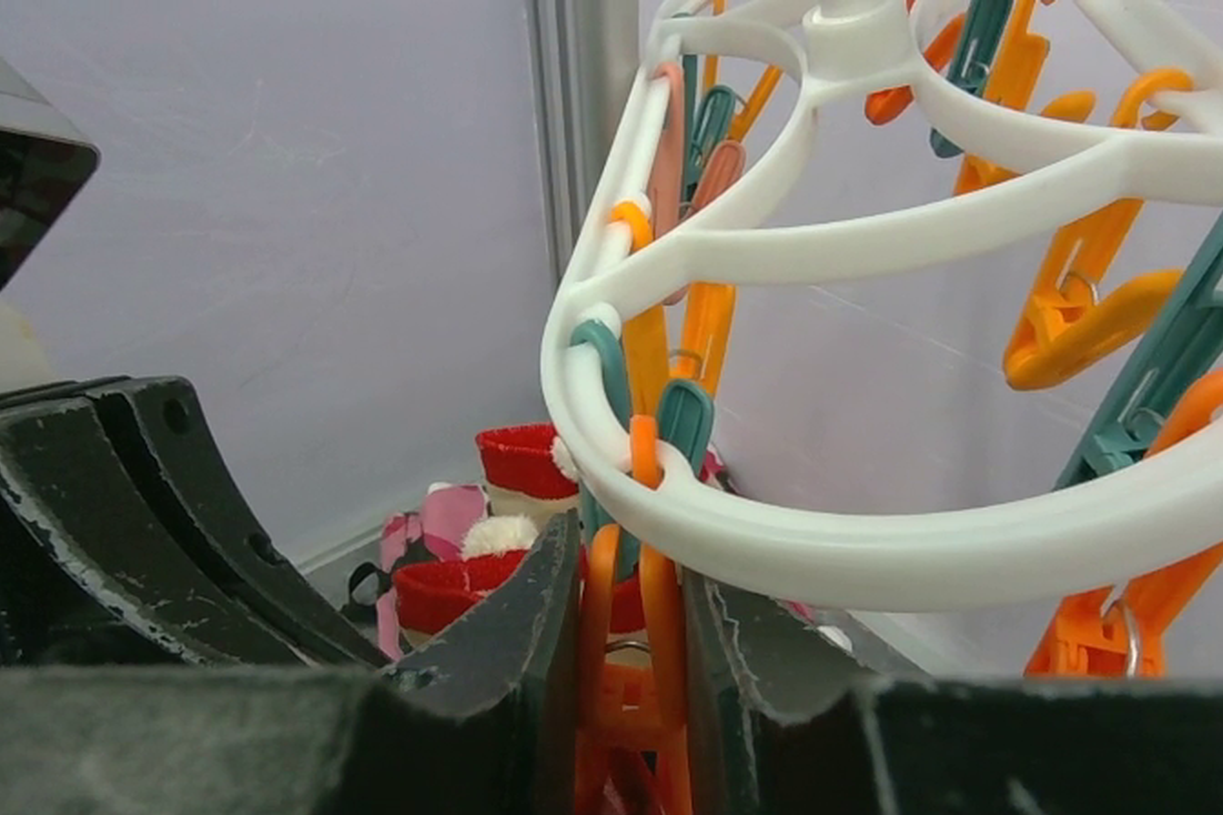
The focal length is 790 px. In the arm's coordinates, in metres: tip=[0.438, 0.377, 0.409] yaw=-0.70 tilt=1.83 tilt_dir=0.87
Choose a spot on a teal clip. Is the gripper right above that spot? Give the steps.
Teal clip: pixel (1191, 332)
Spot straight below the gripper: (635, 527)
Error right in the picture ≈ 0.079 m
Error up in the picture ≈ -0.010 m, ignoring height (the point only appears above the landing spot because of the viewpoint)
Picture right, in the arm's axes = (cos(yaw), sin(yaw)) = (cos(-0.70), sin(-0.70)) = (0.765, -0.644)
Picture up, in the arm's axes = (-sin(yaw), cos(yaw)) = (0.644, 0.765)
Move = error right * picture right + error up * picture up = 0.079 * (0.765, -0.644) + (-0.010) * (0.644, 0.765) = (0.054, -0.059) m
Goal = tip + move = (0.438, 0.377) + (0.054, -0.059) = (0.492, 0.318) m
Length of the move = sqrt(0.054^2 + (-0.059)^2) = 0.080 m
Lined up (within 0.02 m)? 0.080 >= 0.02, so no
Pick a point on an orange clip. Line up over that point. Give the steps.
Orange clip: pixel (1074, 328)
Spot straight below the gripper: (635, 527)
Error right in the picture ≈ 0.082 m
Error up in the picture ≈ 0.021 m
Picture right, in the arm's axes = (cos(yaw), sin(yaw)) = (cos(-0.70), sin(-0.70)) = (0.765, -0.644)
Picture up, in the arm's axes = (-sin(yaw), cos(yaw)) = (0.644, 0.765)
Move = error right * picture right + error up * picture up = 0.082 * (0.765, -0.644) + 0.021 * (0.644, 0.765) = (0.076, -0.037) m
Goal = tip + move = (0.438, 0.377) + (0.076, -0.037) = (0.514, 0.340) m
Length of the move = sqrt(0.076^2 + (-0.037)^2) = 0.085 m
Lined up before the move (within 0.02 m)? 0.085 >= 0.02, so no
